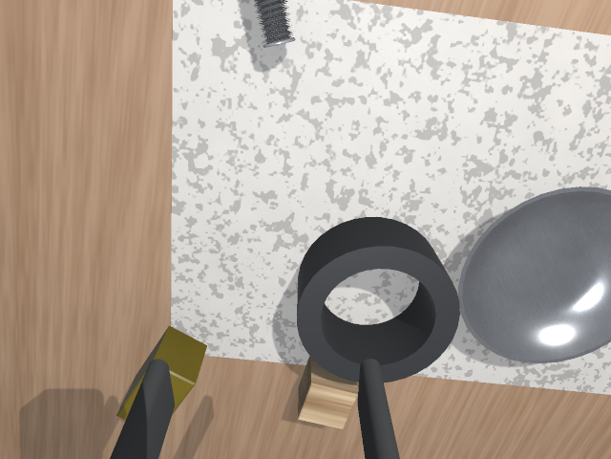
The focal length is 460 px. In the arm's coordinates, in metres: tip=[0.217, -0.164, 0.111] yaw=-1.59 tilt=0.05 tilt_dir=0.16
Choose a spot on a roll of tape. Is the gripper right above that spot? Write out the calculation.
Roll of tape: pixel (390, 338)
Where the gripper would land: (288, 178)
Offset right in the picture ~ 0.076 m
Offset up in the picture ~ -0.117 m
Picture right, in the arm's axes = (cos(yaw), sin(yaw)) = (cos(-1.59), sin(-1.59)) = (-0.019, -1.000)
Picture up, in the arm's axes = (-sin(yaw), cos(yaw)) = (1.000, -0.019)
Move = offset right * picture right + offset up * picture up = 0.076 * (-0.019, -1.000) + (-0.117) * (1.000, -0.019) = (-0.118, -0.074) m
New position = tip + move = (0.217, -0.164) + (-0.118, -0.074) = (0.099, -0.238) m
Length of the move = sqrt((-0.118)**2 + (-0.074)**2) = 0.139 m
Lined up (within 0.02 m)? 0.139 >= 0.02, so no
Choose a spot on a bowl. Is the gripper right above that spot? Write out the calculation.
Bowl: pixel (542, 278)
Where the gripper would land: (288, 178)
Offset right in the picture ~ 0.188 m
Offset up in the picture ~ -0.075 m
Picture right, in the arm's axes = (cos(yaw), sin(yaw)) = (cos(-1.59), sin(-1.59)) = (-0.019, -1.000)
Picture up, in the arm's axes = (-sin(yaw), cos(yaw)) = (1.000, -0.019)
Move = offset right * picture right + offset up * picture up = 0.188 * (-0.019, -1.000) + (-0.075) * (1.000, -0.019) = (-0.079, -0.187) m
New position = tip + move = (0.217, -0.164) + (-0.079, -0.187) = (0.138, -0.351) m
Length of the move = sqrt((-0.079)**2 + (-0.187)**2) = 0.203 m
Lined up (within 0.02 m)? 0.203 >= 0.02, so no
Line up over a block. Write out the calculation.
Block: pixel (179, 361)
Where the gripper would land: (288, 178)
Offset right in the picture ~ -0.080 m
Offset up in the picture ~ -0.131 m
Picture right, in the arm's axes = (cos(yaw), sin(yaw)) = (cos(-1.59), sin(-1.59)) = (-0.019, -1.000)
Picture up, in the arm's axes = (-sin(yaw), cos(yaw)) = (1.000, -0.019)
Move = offset right * picture right + offset up * picture up = -0.080 * (-0.019, -1.000) + (-0.131) * (1.000, -0.019) = (-0.129, 0.082) m
New position = tip + move = (0.217, -0.164) + (-0.129, 0.082) = (0.088, -0.082) m
Length of the move = sqrt((-0.129)**2 + 0.082**2) = 0.153 m
Lined up to begin with (within 0.02 m)? 0.153 >= 0.02, so no
